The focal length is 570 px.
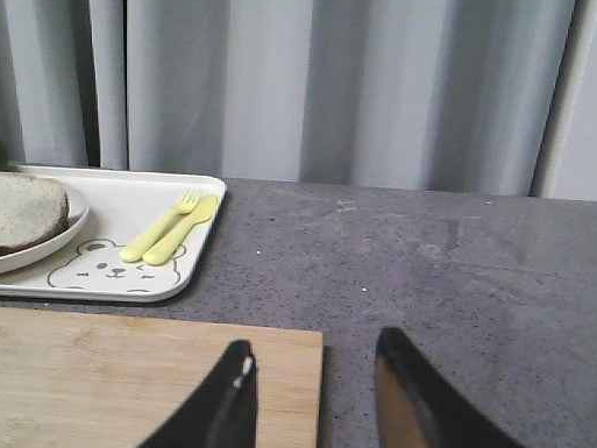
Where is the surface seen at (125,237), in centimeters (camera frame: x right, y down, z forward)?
(-17.4, 1.4, 58.1)

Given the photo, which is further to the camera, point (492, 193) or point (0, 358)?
point (492, 193)

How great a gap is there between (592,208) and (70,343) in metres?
0.608

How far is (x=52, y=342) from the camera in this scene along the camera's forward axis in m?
0.414

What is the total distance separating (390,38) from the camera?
26.75 inches

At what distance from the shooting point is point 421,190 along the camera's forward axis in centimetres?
73.9

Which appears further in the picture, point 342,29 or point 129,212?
point 342,29

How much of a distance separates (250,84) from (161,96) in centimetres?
11.3

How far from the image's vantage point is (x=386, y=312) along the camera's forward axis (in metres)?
0.490

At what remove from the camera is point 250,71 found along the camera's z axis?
71.9cm

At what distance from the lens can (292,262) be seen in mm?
560

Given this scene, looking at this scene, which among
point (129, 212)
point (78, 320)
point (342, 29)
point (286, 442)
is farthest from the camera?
point (342, 29)

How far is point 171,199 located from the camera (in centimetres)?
66.7

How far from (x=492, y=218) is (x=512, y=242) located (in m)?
0.059

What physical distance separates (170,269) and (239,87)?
297mm

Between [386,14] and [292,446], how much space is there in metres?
0.511

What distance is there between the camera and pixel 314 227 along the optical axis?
2.066ft

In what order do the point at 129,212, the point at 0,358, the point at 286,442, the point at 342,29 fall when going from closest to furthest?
the point at 286,442
the point at 0,358
the point at 129,212
the point at 342,29

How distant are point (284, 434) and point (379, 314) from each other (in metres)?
0.169

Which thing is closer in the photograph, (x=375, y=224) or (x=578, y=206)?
(x=375, y=224)

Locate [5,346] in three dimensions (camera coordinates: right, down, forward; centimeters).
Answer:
(-20.5, 8.6, 40.9)

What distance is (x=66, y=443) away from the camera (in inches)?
13.23

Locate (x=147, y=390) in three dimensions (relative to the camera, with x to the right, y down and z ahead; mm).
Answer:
(-98, 108, 375)
